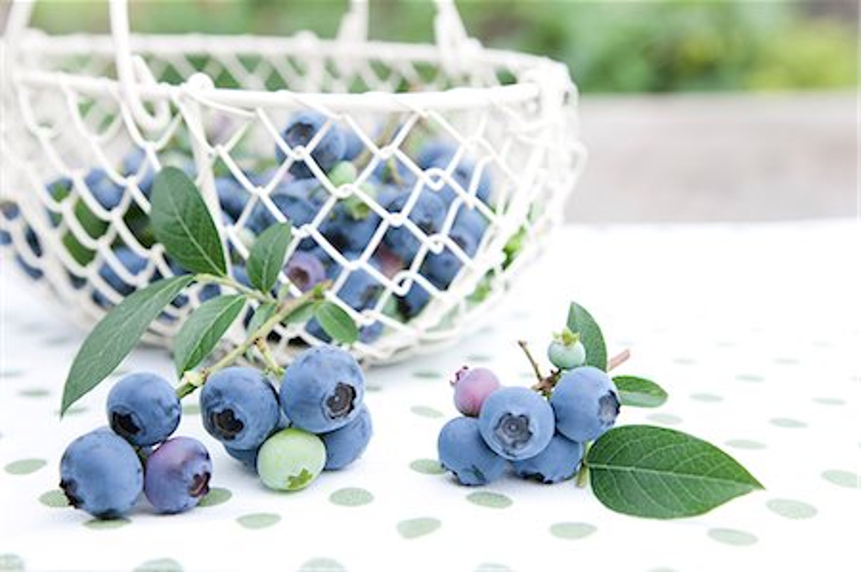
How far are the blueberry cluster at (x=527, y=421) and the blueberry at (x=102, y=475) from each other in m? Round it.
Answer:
0.08 metres
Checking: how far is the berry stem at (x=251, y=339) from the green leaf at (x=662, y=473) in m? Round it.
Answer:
0.09 metres
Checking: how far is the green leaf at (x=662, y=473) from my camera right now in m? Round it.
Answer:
0.34 metres
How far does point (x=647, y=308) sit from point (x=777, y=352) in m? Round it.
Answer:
0.05 metres
